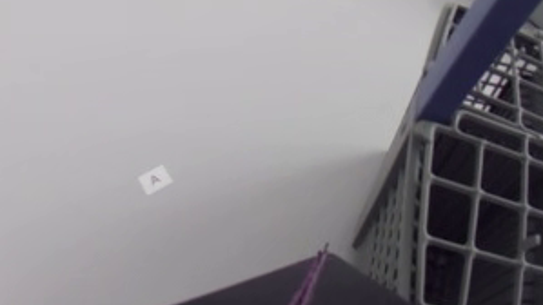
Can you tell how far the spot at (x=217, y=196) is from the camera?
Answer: around 24.5 cm
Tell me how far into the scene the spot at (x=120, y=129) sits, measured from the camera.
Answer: around 26.9 cm
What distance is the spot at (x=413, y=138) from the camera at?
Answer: around 12.8 cm
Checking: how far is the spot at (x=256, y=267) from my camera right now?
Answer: around 22.1 cm
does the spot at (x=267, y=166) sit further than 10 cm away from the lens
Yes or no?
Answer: yes
